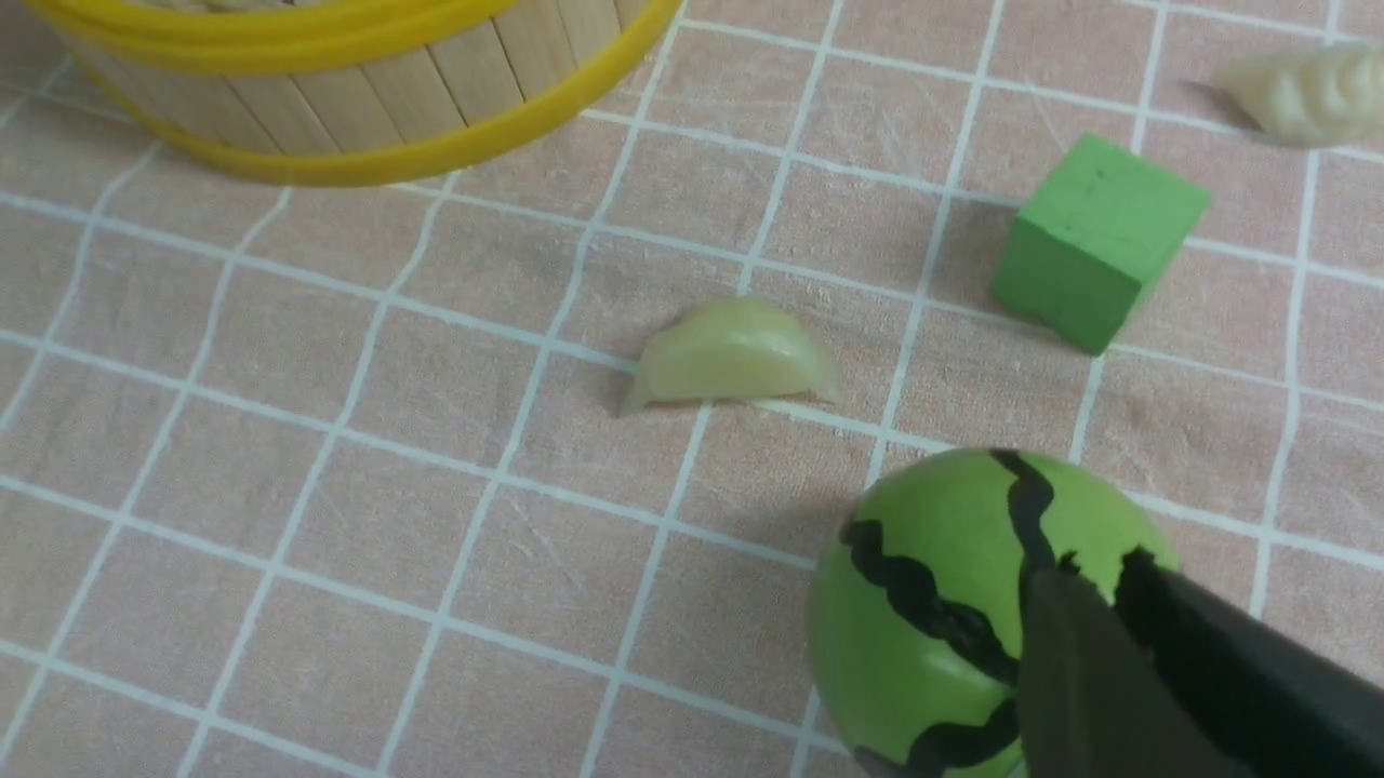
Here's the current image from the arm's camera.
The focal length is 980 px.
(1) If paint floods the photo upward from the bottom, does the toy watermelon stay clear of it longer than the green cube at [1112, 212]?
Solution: no
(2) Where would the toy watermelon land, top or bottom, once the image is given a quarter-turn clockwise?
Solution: bottom
